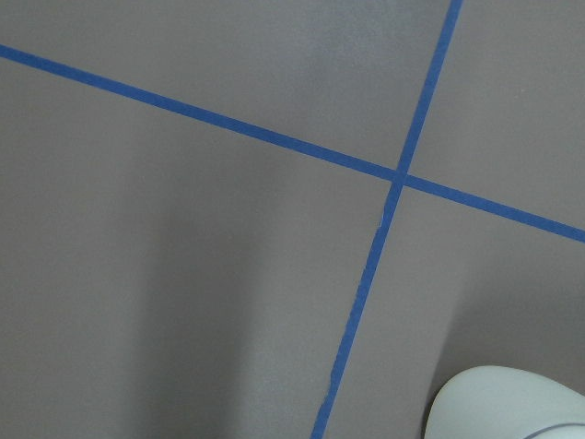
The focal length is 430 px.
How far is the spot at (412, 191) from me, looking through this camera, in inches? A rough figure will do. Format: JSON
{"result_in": 14}

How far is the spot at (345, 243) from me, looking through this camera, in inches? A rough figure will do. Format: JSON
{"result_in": 14}

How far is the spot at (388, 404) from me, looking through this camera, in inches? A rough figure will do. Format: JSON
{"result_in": 14}

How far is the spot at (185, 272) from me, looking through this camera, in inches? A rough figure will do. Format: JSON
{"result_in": 14}

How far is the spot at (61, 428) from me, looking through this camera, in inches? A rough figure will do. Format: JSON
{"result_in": 14}

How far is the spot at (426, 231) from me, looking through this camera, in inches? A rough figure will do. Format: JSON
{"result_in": 14}

